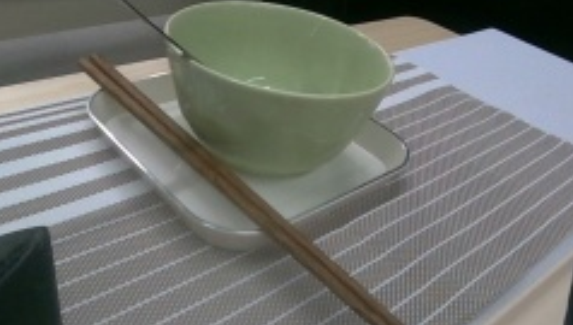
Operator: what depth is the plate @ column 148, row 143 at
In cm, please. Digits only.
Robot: 30.2
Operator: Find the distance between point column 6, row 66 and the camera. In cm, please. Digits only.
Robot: 167.0
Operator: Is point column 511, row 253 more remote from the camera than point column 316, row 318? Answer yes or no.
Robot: yes
